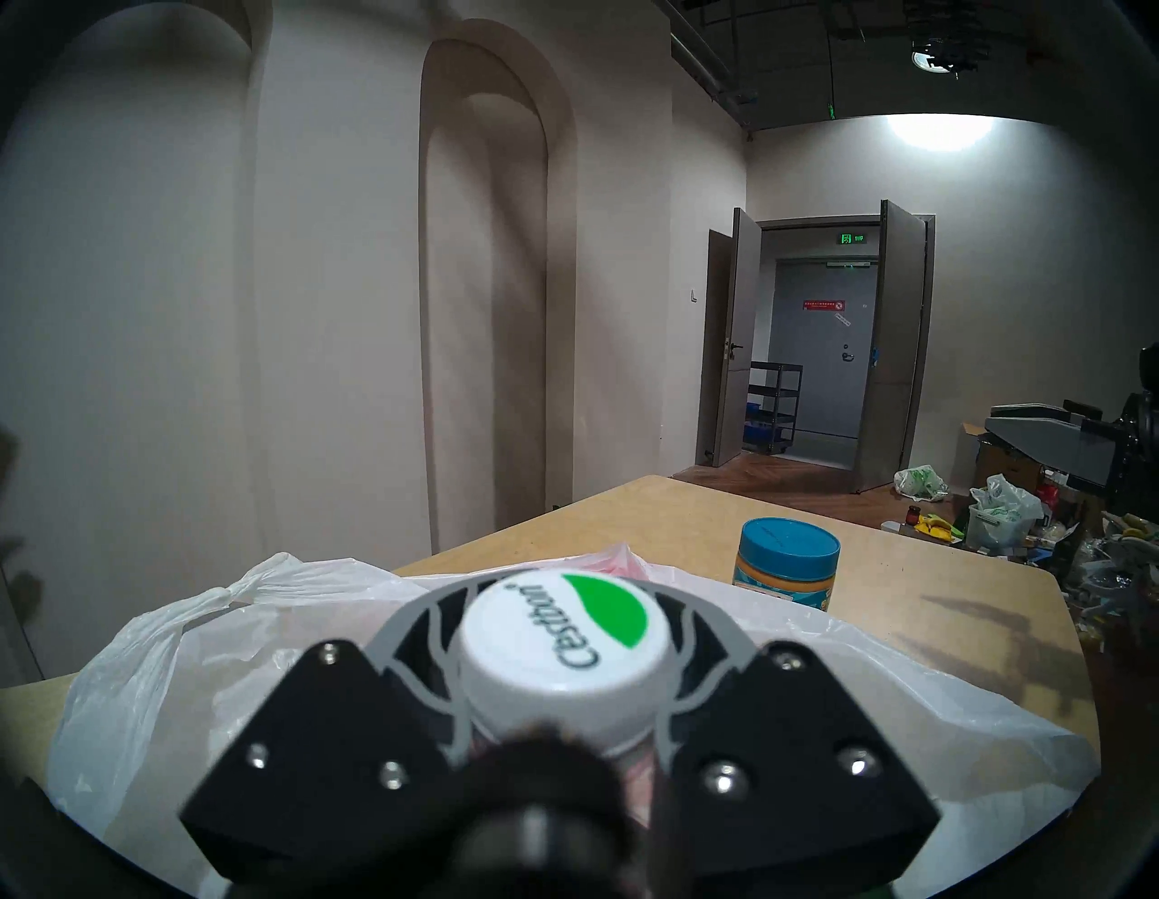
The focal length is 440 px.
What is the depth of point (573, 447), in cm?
211.4
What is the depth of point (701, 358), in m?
3.723
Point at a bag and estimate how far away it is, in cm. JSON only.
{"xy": [179, 682], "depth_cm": 16.9}
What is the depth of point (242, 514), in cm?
123.7
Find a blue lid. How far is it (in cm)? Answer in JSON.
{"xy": [782, 548], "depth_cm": 31.1}
